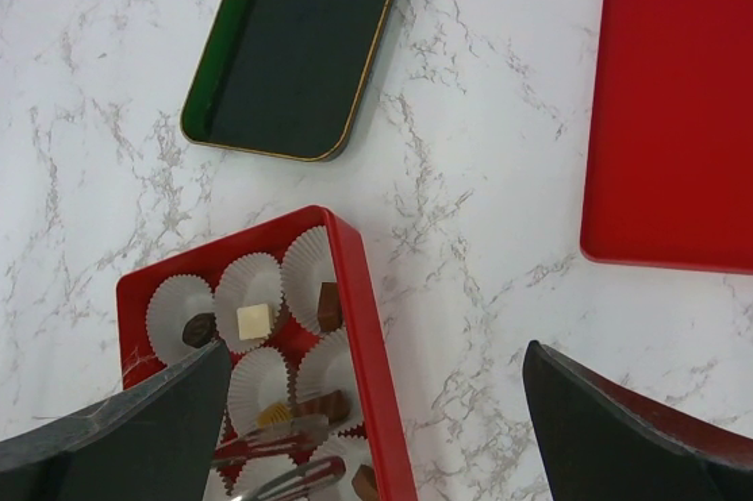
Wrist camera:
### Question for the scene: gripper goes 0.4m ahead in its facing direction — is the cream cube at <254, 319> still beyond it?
no

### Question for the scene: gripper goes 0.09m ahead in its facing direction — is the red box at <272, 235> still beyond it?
yes

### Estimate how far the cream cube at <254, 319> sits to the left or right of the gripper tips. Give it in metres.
Approximately 0.099m left.

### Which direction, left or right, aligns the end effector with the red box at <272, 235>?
My answer: left.

